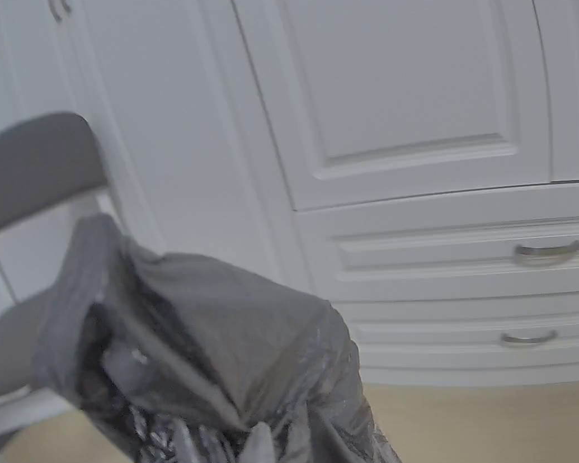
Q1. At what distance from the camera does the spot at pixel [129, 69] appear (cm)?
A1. 47.5 centimeters.

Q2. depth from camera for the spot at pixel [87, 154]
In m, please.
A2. 0.539 meters.

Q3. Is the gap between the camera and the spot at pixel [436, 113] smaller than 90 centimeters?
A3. Yep.

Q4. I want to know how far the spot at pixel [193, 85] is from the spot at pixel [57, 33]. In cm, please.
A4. 43.5 centimeters.

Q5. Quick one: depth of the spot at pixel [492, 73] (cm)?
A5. 30.5 centimeters.

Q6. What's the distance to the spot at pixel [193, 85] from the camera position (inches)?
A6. 17.8 inches.

